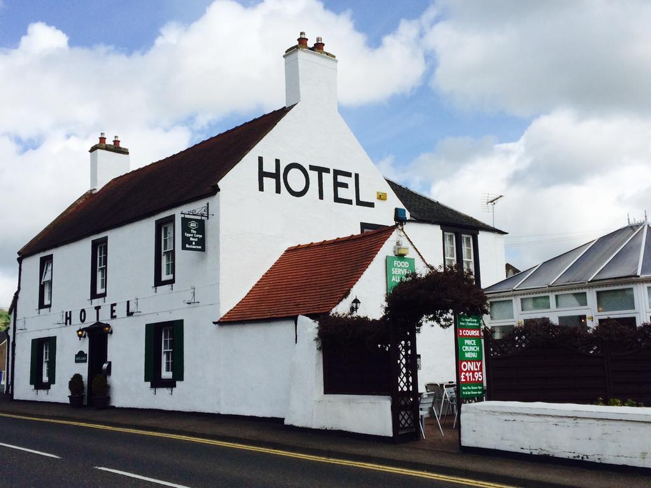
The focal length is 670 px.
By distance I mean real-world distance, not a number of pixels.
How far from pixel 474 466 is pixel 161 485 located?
14.2 ft

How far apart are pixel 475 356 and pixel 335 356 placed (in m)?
3.12

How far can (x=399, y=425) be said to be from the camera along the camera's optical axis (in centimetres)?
1222

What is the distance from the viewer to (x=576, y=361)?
11.8 meters

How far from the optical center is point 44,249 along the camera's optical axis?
26453 mm

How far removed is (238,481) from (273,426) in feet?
19.9

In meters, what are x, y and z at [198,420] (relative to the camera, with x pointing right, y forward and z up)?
(-3.15, 16.72, -4.38)

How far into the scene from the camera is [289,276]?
1772 centimetres

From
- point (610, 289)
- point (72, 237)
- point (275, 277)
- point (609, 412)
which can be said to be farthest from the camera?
point (72, 237)

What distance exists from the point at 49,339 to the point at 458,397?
18.8 m

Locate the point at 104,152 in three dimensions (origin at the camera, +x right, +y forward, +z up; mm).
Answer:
(-9842, 30031, 4093)

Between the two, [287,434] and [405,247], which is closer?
[287,434]

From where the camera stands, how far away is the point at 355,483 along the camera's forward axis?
8.81m

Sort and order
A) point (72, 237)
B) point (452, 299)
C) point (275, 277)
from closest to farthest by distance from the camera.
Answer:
point (452, 299) → point (275, 277) → point (72, 237)

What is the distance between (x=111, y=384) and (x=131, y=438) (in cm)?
827

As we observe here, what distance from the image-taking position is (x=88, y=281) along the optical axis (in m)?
23.3

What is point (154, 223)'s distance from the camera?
66.6ft

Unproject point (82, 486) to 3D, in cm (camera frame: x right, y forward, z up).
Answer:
(-310, 859, -309)

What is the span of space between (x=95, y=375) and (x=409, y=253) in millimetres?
12315

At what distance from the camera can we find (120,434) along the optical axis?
14664 millimetres

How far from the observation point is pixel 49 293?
26.3 m

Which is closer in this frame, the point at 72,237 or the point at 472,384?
the point at 472,384

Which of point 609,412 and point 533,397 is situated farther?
point 533,397
